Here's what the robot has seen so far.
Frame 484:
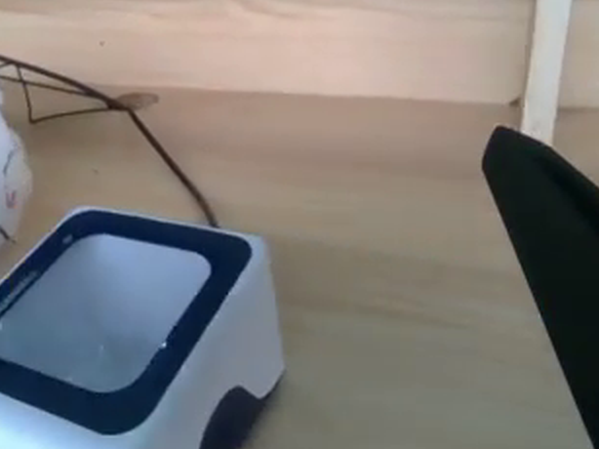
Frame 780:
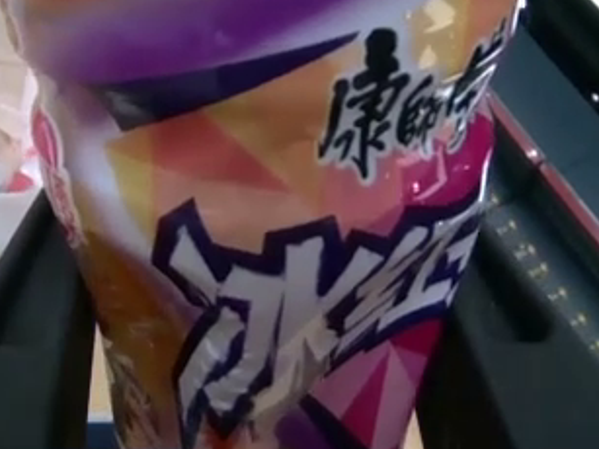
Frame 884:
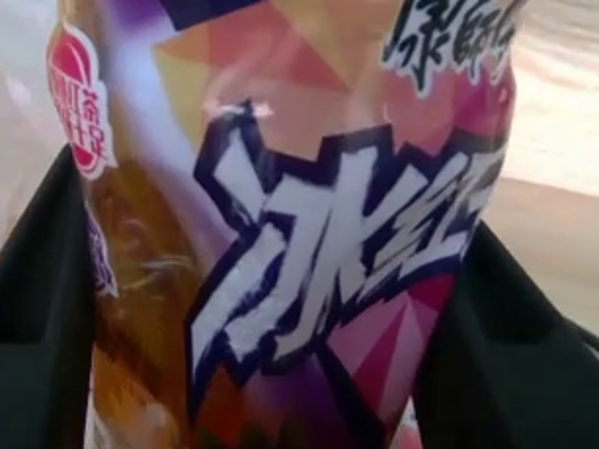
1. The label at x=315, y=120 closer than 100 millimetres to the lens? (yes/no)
yes
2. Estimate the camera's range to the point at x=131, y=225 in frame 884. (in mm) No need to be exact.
I'd estimate 74 millimetres.
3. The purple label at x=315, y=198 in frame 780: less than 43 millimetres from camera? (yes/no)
no
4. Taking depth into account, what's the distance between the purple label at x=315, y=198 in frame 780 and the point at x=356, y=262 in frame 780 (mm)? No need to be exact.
Just about 10 millimetres.
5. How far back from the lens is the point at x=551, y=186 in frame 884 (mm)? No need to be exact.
I'd say 426 millimetres.
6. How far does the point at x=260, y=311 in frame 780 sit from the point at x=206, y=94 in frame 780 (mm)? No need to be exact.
About 27 millimetres.
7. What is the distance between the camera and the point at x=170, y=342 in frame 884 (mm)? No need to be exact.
Roughly 82 millimetres from the viewpoint.
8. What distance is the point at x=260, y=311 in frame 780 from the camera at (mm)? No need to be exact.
It's 76 millimetres away.
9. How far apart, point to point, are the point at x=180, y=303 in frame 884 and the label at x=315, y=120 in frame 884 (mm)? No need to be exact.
That's roughly 29 millimetres.
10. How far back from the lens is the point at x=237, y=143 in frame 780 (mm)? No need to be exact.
I'd estimate 66 millimetres.
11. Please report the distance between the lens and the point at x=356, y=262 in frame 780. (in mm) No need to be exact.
It's about 75 millimetres away.
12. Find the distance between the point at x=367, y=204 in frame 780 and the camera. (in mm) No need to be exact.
I'd say 72 millimetres.
